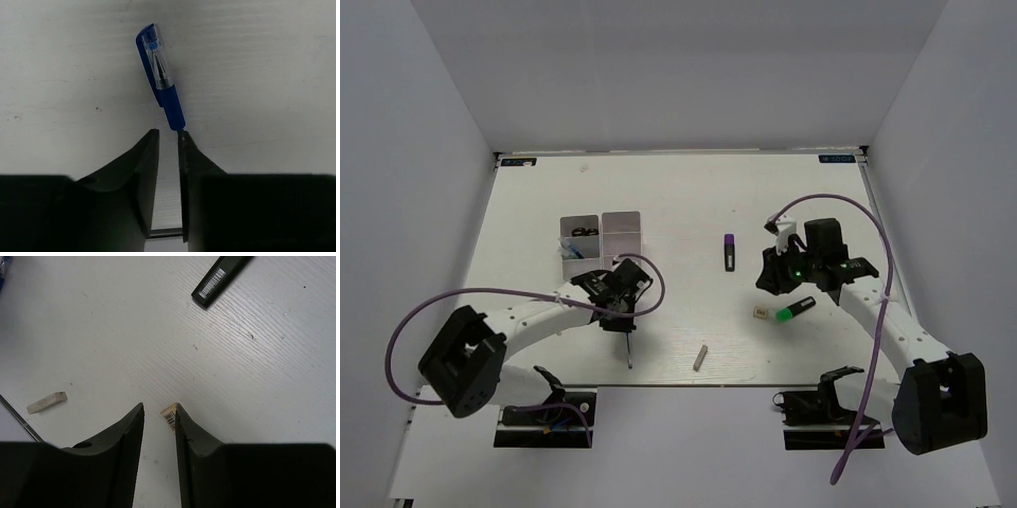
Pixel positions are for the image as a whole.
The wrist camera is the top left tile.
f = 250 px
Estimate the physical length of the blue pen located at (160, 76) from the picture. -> ~2.6 inches
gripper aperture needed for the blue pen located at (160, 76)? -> ~0.5 inches
